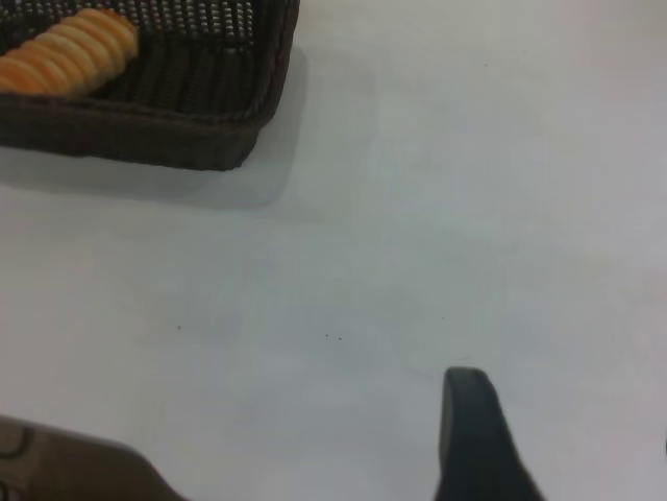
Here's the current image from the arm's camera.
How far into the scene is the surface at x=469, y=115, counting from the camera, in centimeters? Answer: Looks like 57.8 cm.
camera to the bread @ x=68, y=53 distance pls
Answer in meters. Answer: Estimated at 0.525 m.
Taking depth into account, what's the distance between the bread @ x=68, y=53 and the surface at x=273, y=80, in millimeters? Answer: Roughly 184 mm.
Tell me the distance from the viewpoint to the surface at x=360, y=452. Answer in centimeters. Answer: The surface at x=360, y=452 sits about 41.9 cm away.
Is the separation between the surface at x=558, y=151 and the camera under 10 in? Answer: no
